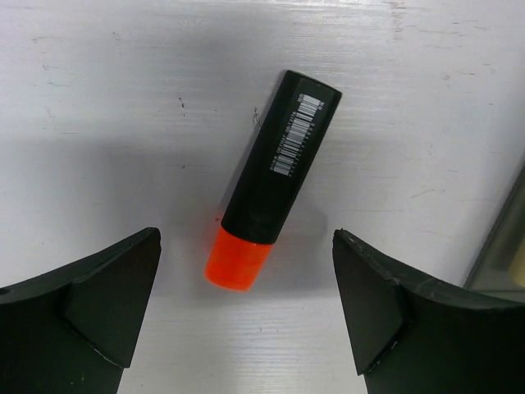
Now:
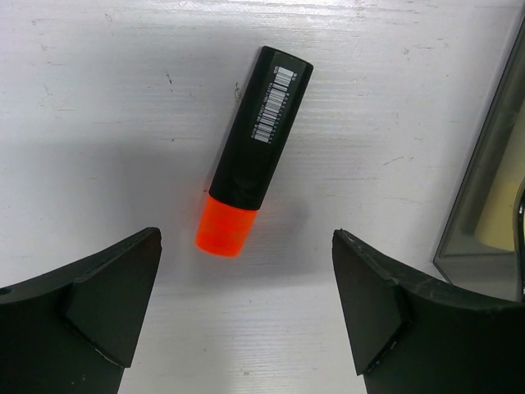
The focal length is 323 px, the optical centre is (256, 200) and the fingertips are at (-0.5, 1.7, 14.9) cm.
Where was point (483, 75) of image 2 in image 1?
out of view
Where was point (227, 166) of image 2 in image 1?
[242, 198]
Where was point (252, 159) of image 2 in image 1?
[269, 193]
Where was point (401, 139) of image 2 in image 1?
[433, 171]
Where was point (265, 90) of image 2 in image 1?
[287, 120]
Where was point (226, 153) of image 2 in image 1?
[242, 184]
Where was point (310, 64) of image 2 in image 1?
[338, 91]
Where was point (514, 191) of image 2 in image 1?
out of view
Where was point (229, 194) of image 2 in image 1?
[243, 228]
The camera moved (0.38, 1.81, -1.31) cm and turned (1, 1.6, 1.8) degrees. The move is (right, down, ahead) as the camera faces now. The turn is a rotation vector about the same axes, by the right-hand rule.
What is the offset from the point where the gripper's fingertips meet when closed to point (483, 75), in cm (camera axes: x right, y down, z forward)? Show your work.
Match in image 1: out of view, so can't triangulate
Estimated depth ≈ 15.4 cm
Right of the camera ≈ 11.0 cm
Down from the camera ≈ -6.0 cm
Offset = (right, down, depth) − fingertips = (11.0, -6.0, 15.4) − (-0.5, 1.7, 14.9) = (11.5, -7.7, 0.5) cm
Would closing now pinch that exact spot? no
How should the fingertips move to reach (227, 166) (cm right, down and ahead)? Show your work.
Match in image 1: (242, 198)
Lens distortion: small
Without the rotation = (242, 198) rotated by (-1, -1.6, -1.8) degrees = (233, 204)
Parallax in y = 204 − 166 = 38 px
Pixels from centre = 204 − 200 = 4 px
Depth = (focal length × move down − pixels from centre × move ahead) ÷ parallax = (323 × 1.81 − 4 × (-1.31)) ÷ 38 = (584.63 − (-5.24)) ÷ 38 = 589.87 ÷ 38 = 15.5 cm
Right of the camera = (x − centre x) × depth ÷ focal length = (227 − 256) × 15.5 ÷ 323 = -1.4 cm
Down from the camera = (y − centre y) × depth ÷ focal length = (166 − 200) × 15.5 ÷ 323 = -1.6 cm
Offset = (right, down, depth) − fingertips = (-1.4, -1.6, 15.5) − (-0.5, 1.7, 14.9) = (-0.9, -3.3, 0.6) cm
Would closing now pinch that exact spot? no
